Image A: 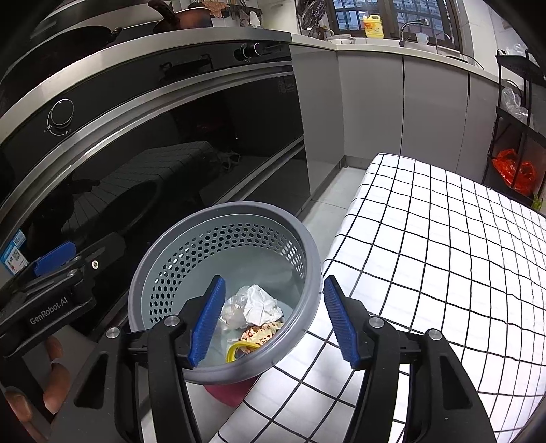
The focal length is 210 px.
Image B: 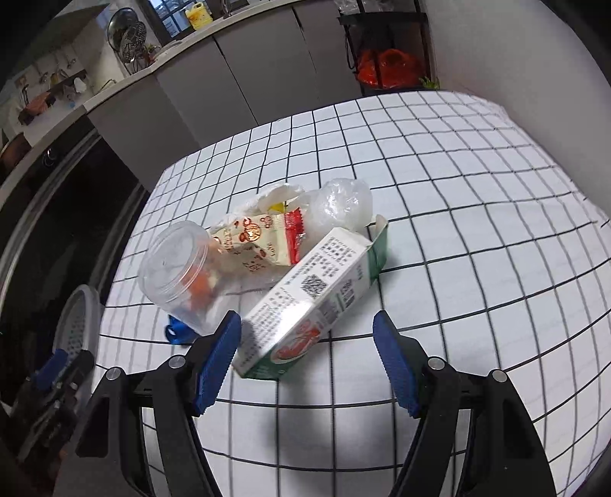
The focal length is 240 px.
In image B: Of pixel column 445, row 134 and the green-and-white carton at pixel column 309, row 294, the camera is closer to the green-and-white carton at pixel column 309, row 294.
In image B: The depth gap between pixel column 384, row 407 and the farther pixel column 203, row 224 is 0.155 meters.
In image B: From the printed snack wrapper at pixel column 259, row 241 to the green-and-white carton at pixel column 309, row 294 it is 0.048 meters.
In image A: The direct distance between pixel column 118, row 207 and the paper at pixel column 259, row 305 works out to 0.323 meters.
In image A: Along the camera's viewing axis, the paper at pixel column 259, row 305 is 0.392 meters out.
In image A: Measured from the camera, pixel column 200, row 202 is 0.448 meters away.
